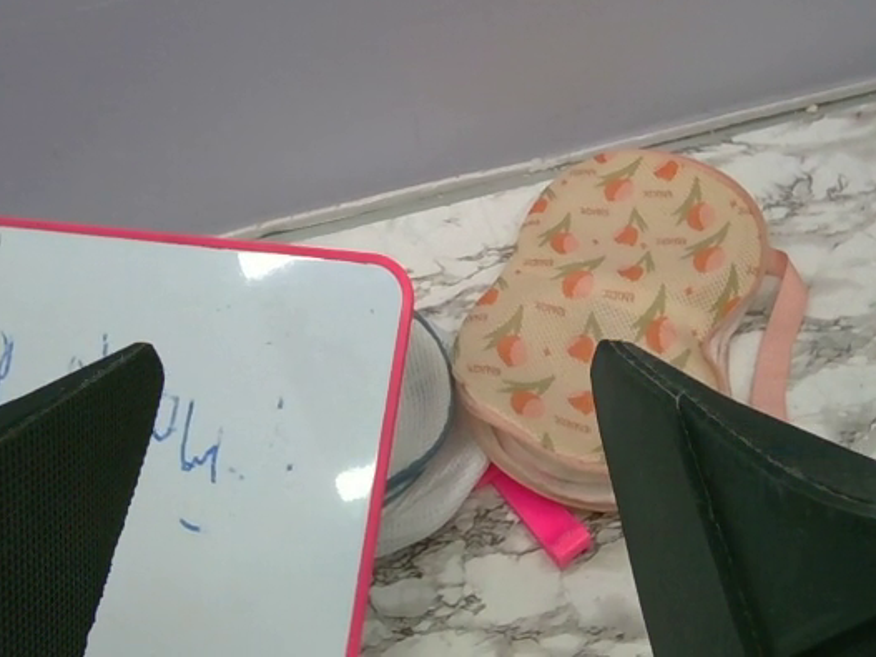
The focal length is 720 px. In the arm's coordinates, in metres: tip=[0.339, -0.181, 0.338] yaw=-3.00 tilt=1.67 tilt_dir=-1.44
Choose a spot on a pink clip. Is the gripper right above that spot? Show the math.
Pink clip: at (562, 536)
Going straight down, the gripper lands: below the picture
Gap right in the picture ≈ 0.053 m
Gap up in the picture ≈ 0.097 m
Picture right, in the arm's axes = (cos(yaw), sin(yaw)) = (cos(-3.00), sin(-3.00)) = (-0.990, -0.141)
Picture up, in the arm's axes = (-sin(yaw), cos(yaw)) = (0.141, -0.990)
Move = gap right · picture right + gap up · picture up = 0.053 · (-0.990, -0.141) + 0.097 · (0.141, -0.990) = (-0.039, -0.104) m
Goal = tip + move = (0.339, -0.181) + (-0.039, -0.104) = (0.300, -0.285) m
Distance to move = √((-0.039)² + (-0.104)²) = 0.111 m
Lined up (within 0.02 m)? 0.111 ≥ 0.02, so no
